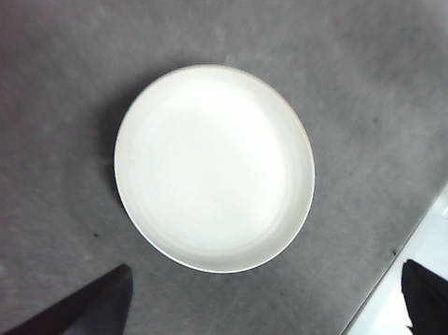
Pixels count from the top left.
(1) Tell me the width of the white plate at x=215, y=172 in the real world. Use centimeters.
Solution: 20.1 cm
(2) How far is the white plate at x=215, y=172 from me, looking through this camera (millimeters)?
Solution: 429 mm
